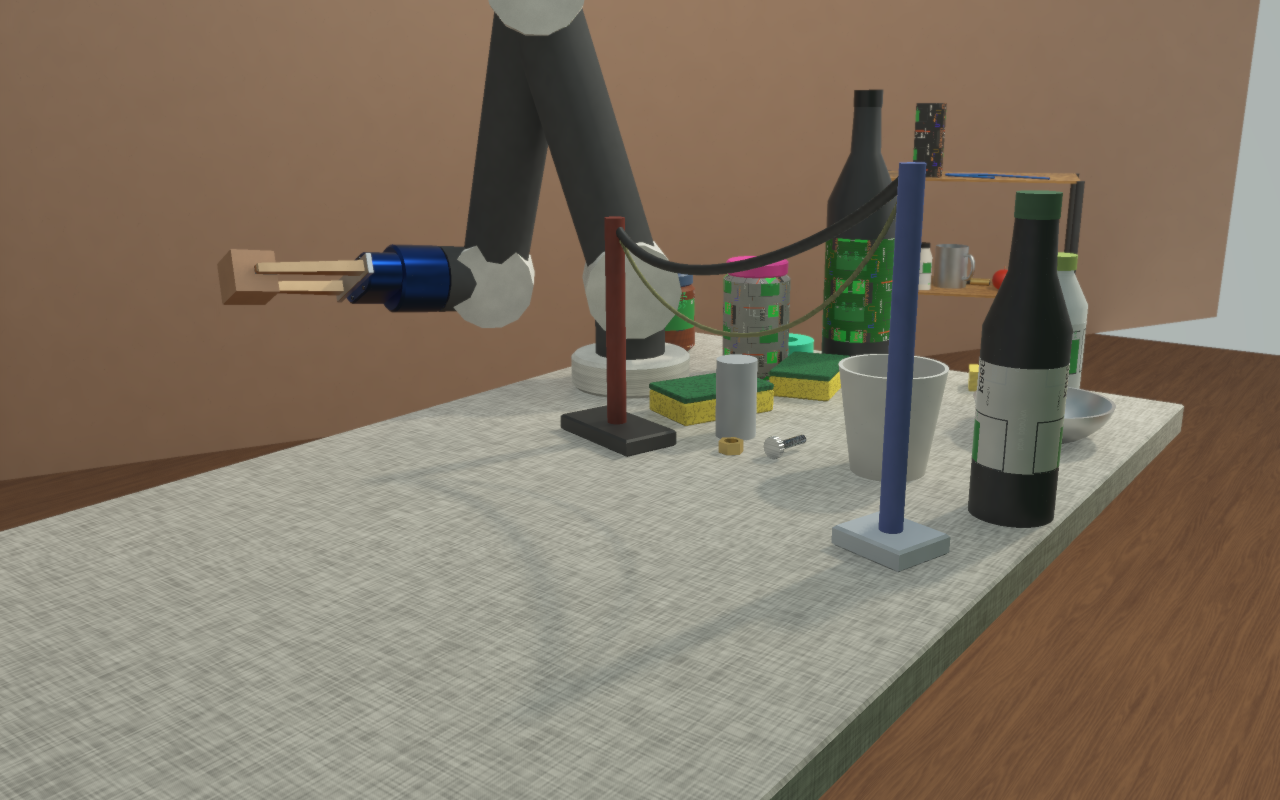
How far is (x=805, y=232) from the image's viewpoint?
14.567ft

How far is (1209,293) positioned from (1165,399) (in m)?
1.84

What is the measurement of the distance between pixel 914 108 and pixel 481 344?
2080mm

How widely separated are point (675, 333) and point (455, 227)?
2.65 metres

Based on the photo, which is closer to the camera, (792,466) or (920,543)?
(920,543)

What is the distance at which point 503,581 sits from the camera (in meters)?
0.69

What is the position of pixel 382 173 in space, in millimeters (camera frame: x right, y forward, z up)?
(-859, 3634, 755)

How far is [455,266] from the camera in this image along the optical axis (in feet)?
3.93

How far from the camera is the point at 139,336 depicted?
134.67 inches

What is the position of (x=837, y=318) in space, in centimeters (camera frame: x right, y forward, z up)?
(21.2, 117.2, 8.8)

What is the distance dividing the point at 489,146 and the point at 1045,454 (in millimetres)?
646

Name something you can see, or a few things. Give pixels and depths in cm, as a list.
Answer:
- jar [757,312]: 114.7 cm
- nut [730,446]: 92.6 cm

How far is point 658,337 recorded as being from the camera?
1.13 metres

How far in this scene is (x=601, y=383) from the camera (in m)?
1.11

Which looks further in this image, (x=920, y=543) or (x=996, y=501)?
(x=996, y=501)

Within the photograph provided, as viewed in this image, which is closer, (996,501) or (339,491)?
(996,501)

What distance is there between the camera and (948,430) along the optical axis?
0.99 meters

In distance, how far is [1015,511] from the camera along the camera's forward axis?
76.6cm
